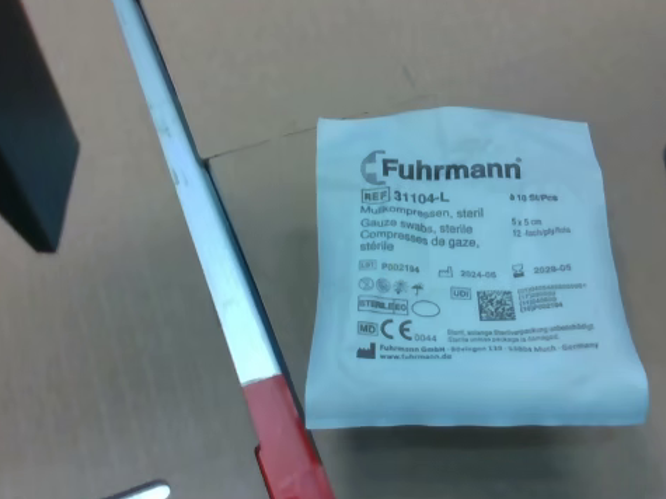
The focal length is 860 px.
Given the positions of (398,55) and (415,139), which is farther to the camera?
(398,55)

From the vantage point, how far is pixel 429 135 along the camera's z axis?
22.2 cm

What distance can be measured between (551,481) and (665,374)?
0.140 feet

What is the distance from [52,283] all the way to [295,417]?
0.259ft

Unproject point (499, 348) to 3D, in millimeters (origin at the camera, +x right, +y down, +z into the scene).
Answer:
(37, 22, 191)

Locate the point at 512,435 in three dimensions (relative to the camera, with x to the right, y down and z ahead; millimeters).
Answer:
(44, 46, 215)

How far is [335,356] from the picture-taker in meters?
0.193

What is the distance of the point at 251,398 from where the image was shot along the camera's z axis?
0.728 feet

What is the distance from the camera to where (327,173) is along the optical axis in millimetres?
220

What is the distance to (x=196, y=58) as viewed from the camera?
0.287 metres

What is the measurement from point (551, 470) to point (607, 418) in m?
0.031

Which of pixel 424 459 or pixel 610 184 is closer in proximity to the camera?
pixel 424 459

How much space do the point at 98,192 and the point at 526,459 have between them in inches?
5.63

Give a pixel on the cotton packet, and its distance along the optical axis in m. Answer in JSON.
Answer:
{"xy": [476, 269], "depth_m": 0.204}

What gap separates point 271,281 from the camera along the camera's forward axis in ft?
0.789

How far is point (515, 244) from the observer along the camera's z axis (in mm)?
206

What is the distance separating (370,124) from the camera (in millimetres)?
226

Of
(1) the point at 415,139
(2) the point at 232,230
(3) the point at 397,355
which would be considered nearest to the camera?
(3) the point at 397,355
